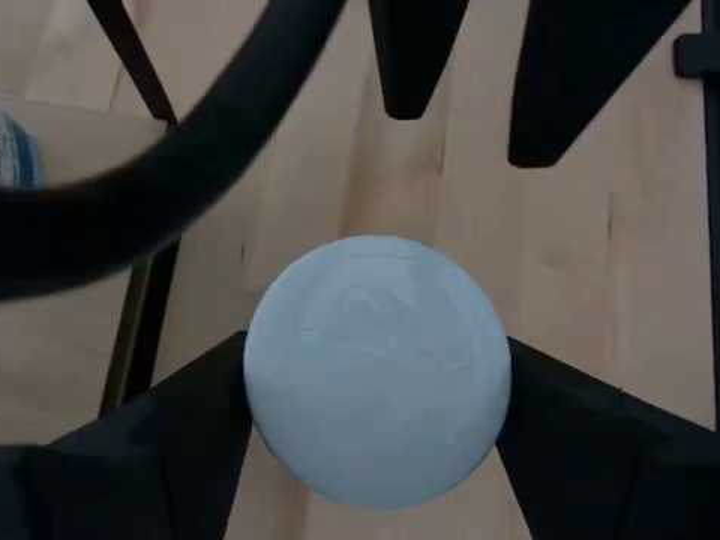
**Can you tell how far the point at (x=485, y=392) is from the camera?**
Its depth is about 86 mm.

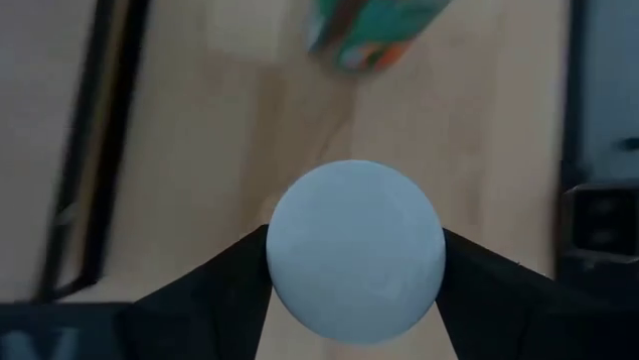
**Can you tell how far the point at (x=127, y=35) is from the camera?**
Its depth is about 182 mm.

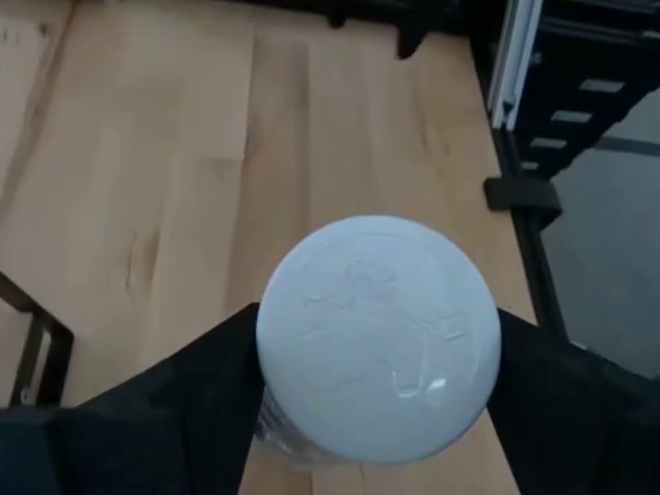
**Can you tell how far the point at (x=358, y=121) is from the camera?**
Its depth is about 343 mm.

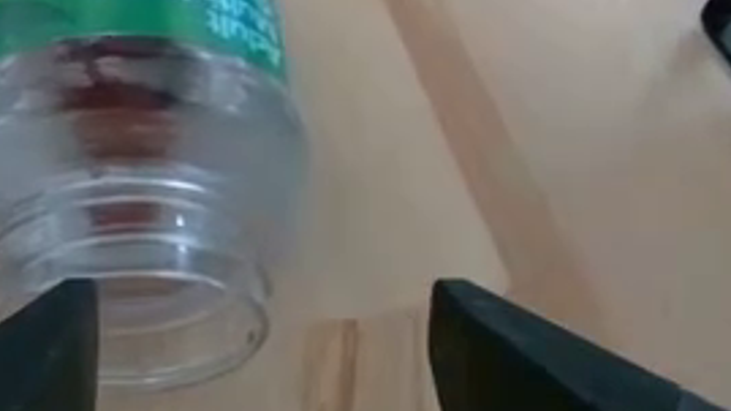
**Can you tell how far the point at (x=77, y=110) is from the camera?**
Its depth is about 118 mm.

